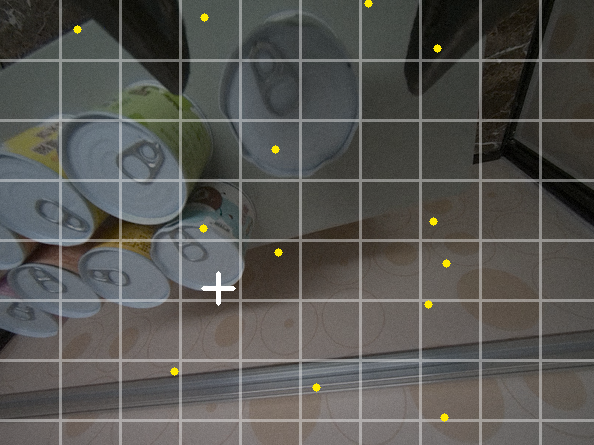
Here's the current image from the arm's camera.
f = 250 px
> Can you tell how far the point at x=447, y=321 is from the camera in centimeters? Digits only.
37.8
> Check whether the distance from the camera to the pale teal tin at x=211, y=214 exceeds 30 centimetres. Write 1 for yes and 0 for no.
0
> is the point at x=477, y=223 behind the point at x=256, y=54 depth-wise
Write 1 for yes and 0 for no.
1
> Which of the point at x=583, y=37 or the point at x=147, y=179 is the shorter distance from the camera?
point at x=147, y=179
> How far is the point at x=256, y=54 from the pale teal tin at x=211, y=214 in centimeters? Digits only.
11.3
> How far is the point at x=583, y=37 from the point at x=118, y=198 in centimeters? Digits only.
71.7
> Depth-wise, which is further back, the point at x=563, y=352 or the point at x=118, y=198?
point at x=563, y=352
